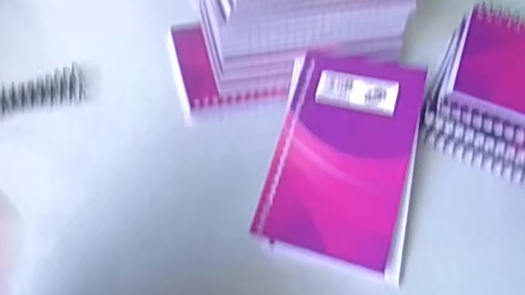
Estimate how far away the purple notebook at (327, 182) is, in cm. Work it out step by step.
Edge pixels: (356, 58), (327, 261)
Actual size ~ 12.8 cm
Apparent size = sqrt((356 - 327)**2 + (261 - 58)**2) = 205 px
Focal length ~ 580 px
Depth = focal length * actual size / apparent size = 580 * 12.8 / 205 = 36.2 cm
